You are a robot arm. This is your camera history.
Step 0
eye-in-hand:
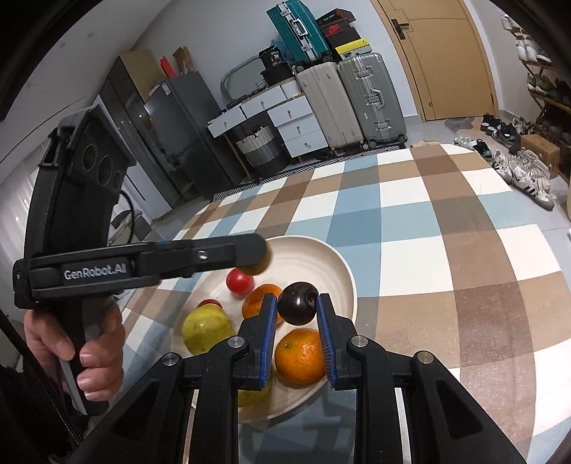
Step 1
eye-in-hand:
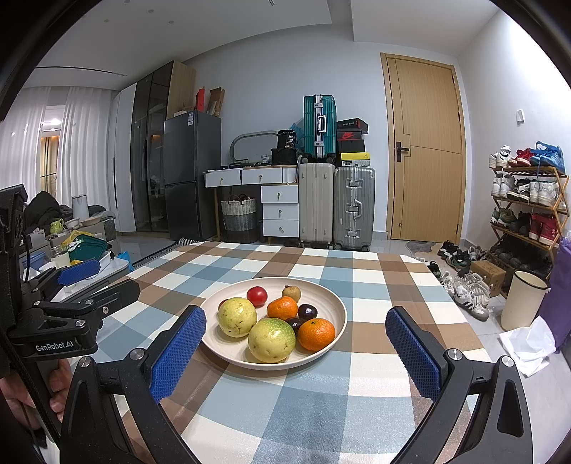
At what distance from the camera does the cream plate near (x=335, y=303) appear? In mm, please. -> About 329 mm.
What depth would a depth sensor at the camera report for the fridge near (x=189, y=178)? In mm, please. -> About 2236 mm.
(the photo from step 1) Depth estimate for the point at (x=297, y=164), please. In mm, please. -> About 2048 mm.
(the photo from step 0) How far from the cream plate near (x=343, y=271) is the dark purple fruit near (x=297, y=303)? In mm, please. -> About 82 mm.
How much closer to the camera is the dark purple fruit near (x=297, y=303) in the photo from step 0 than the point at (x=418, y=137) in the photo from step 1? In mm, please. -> 1935 mm.
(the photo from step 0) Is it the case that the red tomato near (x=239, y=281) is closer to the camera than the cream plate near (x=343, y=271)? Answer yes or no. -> No.
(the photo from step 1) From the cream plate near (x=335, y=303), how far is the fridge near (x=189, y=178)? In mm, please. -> About 2463 mm.
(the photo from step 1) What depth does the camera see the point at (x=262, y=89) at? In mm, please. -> About 2244 mm.
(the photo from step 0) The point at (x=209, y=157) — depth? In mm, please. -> About 2156 mm.
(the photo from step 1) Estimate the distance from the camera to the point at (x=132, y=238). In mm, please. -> About 2696 mm.
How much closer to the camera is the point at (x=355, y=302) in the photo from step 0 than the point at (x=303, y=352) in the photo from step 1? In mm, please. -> 87 mm.
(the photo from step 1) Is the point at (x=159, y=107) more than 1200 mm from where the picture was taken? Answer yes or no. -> Yes.
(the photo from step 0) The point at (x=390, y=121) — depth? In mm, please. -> About 1466 mm.
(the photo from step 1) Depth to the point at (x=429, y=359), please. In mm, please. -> About 63 mm.
